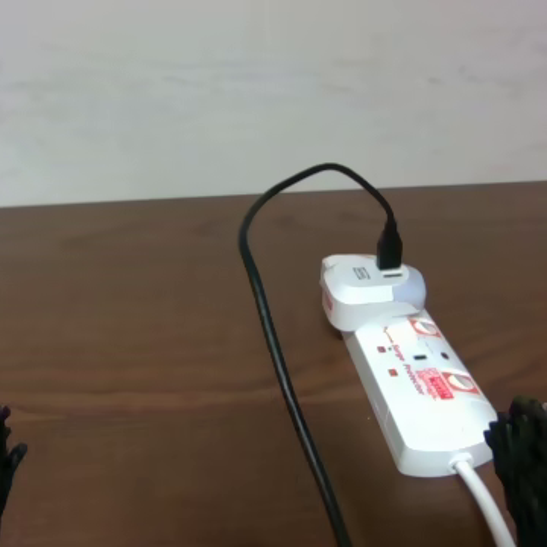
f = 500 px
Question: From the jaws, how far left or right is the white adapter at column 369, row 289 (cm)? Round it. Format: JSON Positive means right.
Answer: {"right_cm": 9}

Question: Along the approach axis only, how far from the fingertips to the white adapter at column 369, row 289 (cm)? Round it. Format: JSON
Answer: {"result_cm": 23}

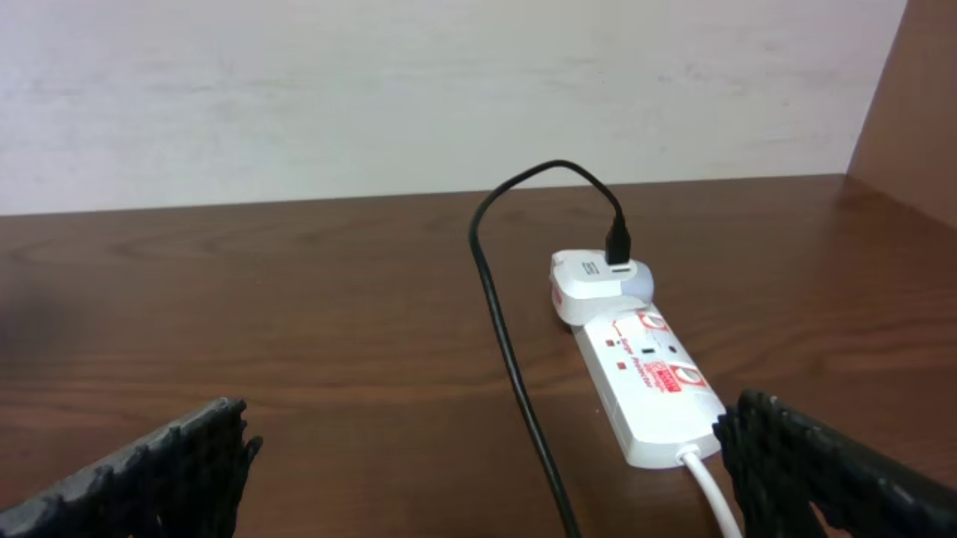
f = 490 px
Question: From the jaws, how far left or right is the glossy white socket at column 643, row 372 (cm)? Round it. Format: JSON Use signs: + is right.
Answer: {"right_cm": 10}

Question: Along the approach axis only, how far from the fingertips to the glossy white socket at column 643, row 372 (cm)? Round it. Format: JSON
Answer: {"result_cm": 18}

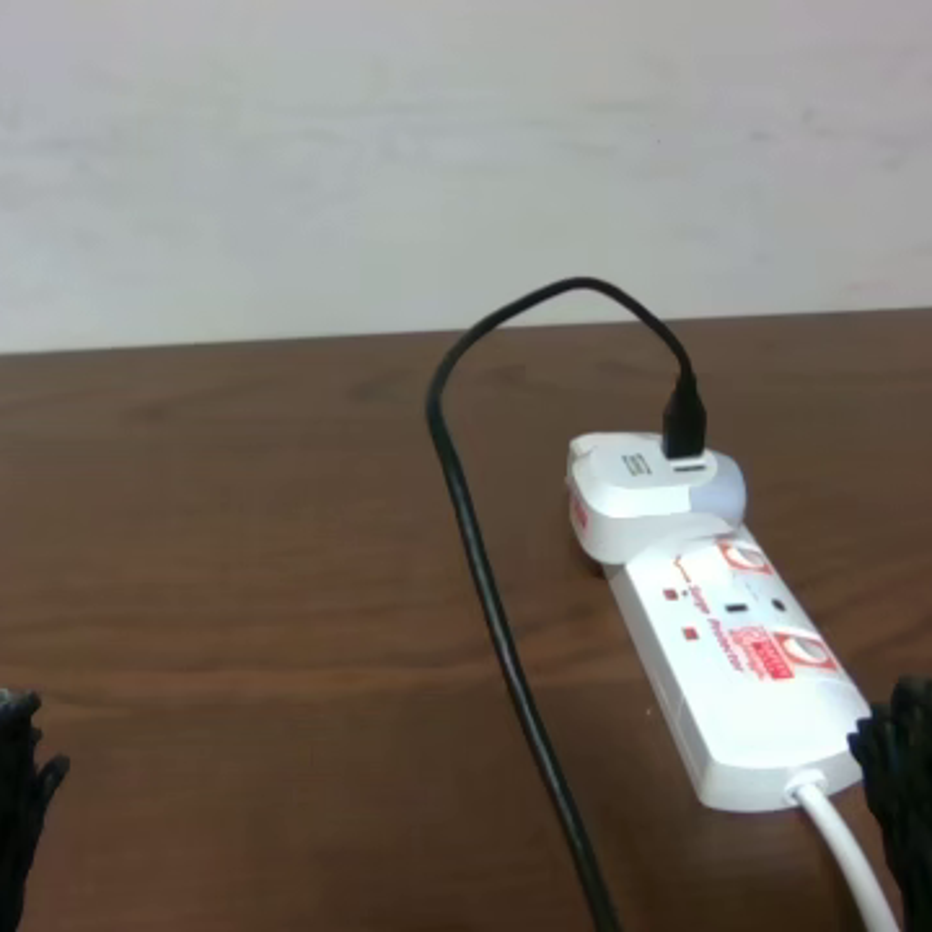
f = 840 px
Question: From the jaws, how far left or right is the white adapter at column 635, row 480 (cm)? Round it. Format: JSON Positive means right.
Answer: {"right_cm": 8}

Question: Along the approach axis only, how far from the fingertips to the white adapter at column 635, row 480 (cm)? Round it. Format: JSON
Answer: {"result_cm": 24}

